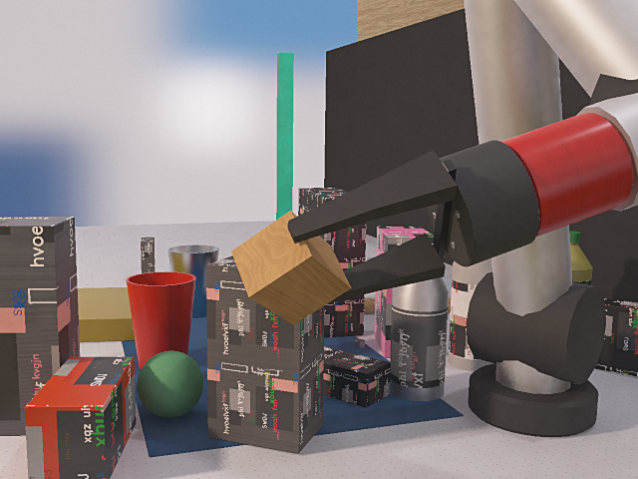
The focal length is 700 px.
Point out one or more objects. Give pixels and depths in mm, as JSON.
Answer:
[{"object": "cup", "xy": [160, 311], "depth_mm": 821}, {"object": "box", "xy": [260, 367], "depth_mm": 635}, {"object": "block", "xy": [289, 271], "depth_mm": 416}, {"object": "ball", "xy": [169, 384], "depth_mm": 678}]

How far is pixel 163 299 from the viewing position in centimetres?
81.8

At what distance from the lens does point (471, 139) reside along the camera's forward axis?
1467 mm

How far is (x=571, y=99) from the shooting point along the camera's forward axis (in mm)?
1168

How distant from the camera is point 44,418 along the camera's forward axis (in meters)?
0.559

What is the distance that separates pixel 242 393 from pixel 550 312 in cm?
30.2

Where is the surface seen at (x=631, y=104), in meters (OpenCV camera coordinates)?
(0.205, -0.089, 0.466)

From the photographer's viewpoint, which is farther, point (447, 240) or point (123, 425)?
point (123, 425)

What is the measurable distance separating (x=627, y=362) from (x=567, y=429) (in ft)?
0.748

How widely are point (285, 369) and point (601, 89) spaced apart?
0.344 m

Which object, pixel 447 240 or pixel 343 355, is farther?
pixel 343 355

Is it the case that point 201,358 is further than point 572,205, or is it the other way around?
point 201,358

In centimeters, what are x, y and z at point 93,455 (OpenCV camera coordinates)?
(-18.4, 17.6, 56.6)

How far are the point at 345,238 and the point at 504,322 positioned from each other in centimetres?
32.7

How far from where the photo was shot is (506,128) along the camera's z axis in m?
0.622

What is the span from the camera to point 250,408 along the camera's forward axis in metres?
0.644

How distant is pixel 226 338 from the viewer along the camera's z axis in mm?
642

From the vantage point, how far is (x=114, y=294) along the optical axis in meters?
1.094
